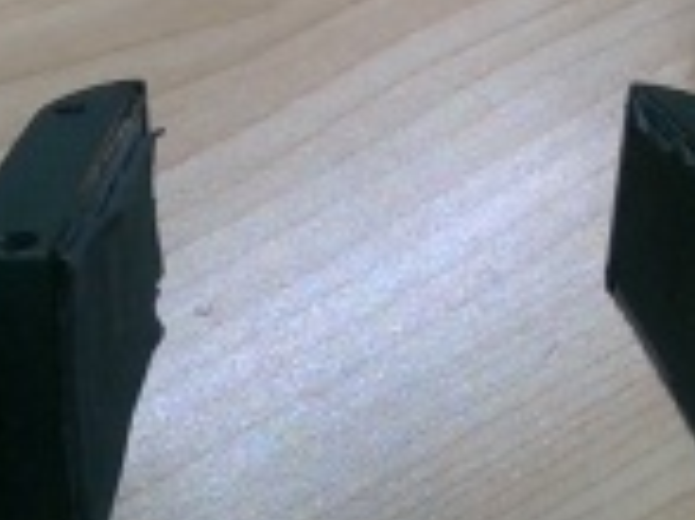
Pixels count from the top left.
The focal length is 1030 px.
> So how far away from us is the spot at column 645, row 413 in this picture?
about 16.5 centimeters
> Tell me: the spot at column 593, row 73 or the spot at column 442, row 281, which is nearer the camera?
the spot at column 442, row 281
> So how far away from us is the spot at column 96, row 68 in this picture?
about 17.4 centimeters
> The spot at column 640, row 238 and the spot at column 186, row 63: which one is nearer to the camera?
the spot at column 640, row 238
> How far is the spot at column 654, row 78 from me, looking through this camera?
about 19.8 centimeters
> So how far is the spot at column 442, row 281 from the spot at column 96, row 68?
about 6.9 centimeters
